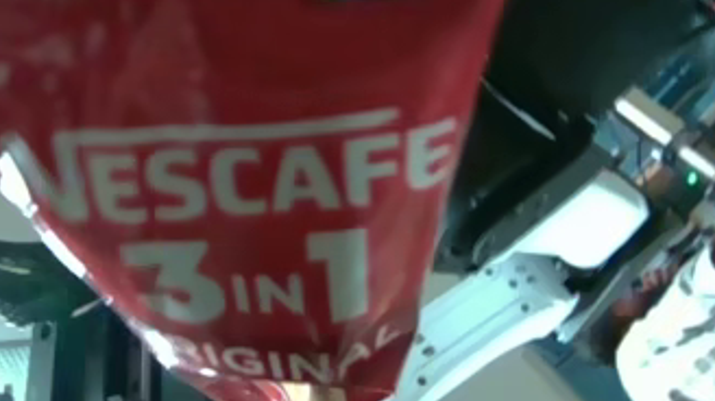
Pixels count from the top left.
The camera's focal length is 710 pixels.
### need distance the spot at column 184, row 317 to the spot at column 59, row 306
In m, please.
0.257

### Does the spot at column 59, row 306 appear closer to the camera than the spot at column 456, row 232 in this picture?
no

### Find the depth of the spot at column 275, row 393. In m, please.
0.081

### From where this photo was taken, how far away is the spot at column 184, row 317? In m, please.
0.076

